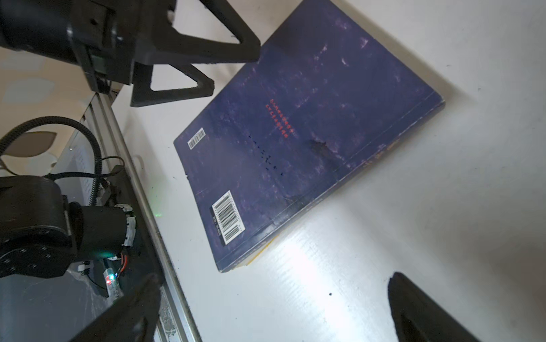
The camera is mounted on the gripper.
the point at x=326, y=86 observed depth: 176 mm
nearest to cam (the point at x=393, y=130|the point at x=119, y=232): the point at x=393, y=130
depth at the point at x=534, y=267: 133 mm
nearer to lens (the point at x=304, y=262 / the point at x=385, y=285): the point at x=385, y=285
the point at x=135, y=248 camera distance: 300 mm
